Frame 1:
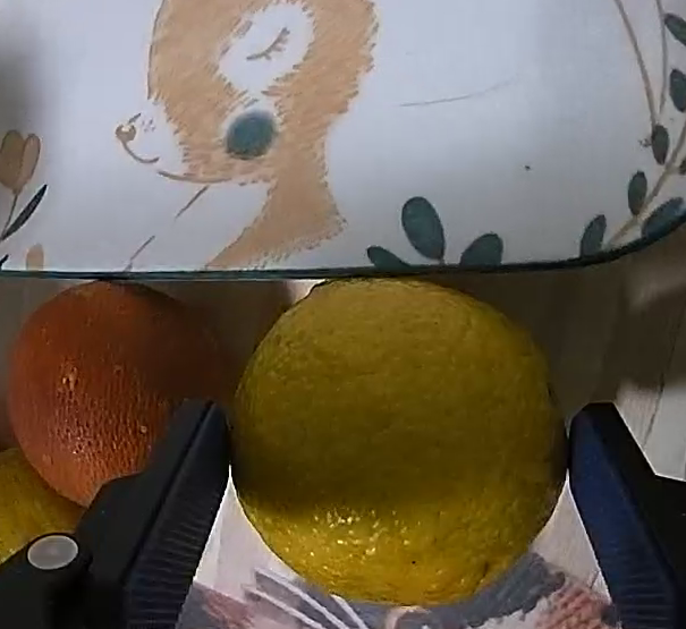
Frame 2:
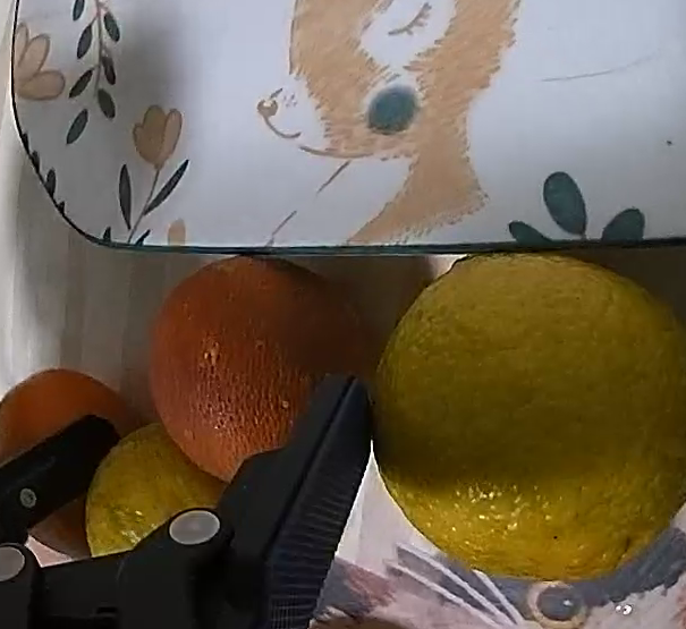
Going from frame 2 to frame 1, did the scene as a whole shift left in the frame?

Yes

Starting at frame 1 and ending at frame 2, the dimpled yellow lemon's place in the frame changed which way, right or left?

Right

